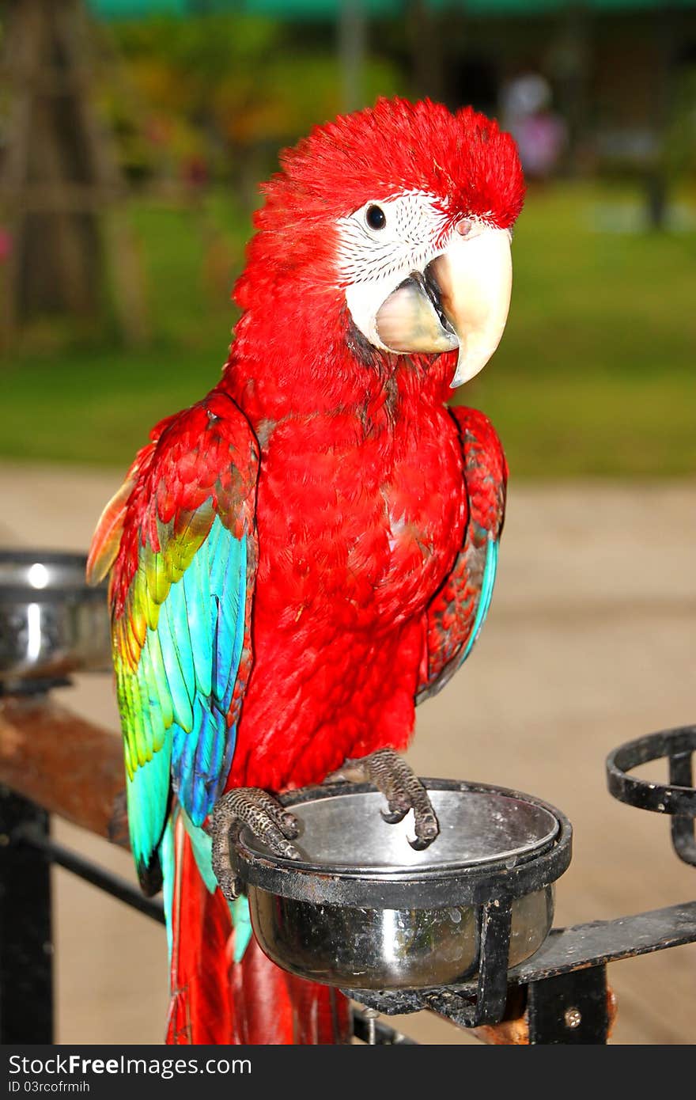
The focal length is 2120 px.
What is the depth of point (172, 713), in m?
1.103
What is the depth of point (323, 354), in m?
1.041
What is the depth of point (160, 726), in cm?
110.9
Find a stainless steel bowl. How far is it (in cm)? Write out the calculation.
Position in the image: (398, 885)
Edges: (253, 908), (566, 862)
Size in the image = √((566 − 253)² + (908 − 862)²) = 316 px
True size ≈ 13.5 cm
Distance from the camera = focal length × true size / size in the image = 2120 × 13.5 / 316 = 90.6 cm
